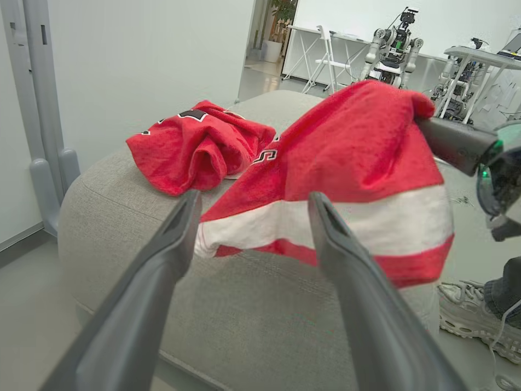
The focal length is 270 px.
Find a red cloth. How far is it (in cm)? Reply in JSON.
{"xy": [203, 143], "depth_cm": 33.3}
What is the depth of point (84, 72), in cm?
61.7
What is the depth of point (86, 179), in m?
0.404
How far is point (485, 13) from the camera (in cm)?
268.7
